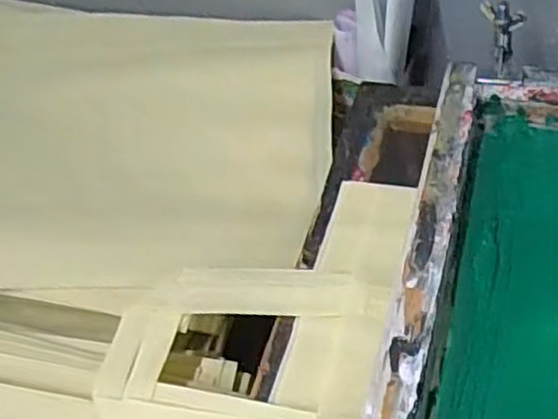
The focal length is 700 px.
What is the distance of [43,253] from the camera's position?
0.679 metres

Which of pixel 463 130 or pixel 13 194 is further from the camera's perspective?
pixel 13 194

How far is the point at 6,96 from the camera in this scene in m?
0.781

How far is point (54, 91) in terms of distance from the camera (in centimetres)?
77.9

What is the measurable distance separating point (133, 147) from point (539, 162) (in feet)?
1.275

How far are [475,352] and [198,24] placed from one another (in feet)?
1.604

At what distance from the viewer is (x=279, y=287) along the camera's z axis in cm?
52.5

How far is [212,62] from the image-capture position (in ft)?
2.472

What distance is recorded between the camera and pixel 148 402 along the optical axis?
1.706 ft

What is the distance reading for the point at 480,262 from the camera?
18.37 inches

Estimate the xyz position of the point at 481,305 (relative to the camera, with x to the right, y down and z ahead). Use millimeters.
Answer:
(133, 63, 447)

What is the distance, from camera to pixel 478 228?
483 millimetres

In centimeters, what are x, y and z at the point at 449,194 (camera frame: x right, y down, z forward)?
(11.6, -1.1, 46.7)

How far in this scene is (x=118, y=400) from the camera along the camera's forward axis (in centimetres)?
53.5

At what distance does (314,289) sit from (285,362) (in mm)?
57

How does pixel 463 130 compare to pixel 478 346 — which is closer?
pixel 478 346

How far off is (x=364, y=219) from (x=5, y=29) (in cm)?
48.5

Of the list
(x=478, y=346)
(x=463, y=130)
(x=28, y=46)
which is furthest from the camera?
(x=28, y=46)

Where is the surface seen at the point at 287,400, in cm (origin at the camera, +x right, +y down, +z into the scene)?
(0.7, 12.5, 46.4)

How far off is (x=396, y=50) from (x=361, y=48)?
0.195 ft

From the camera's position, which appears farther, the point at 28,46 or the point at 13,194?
the point at 28,46

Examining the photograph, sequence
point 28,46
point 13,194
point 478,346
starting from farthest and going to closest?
point 28,46 > point 13,194 > point 478,346

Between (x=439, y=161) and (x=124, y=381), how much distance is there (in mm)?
276
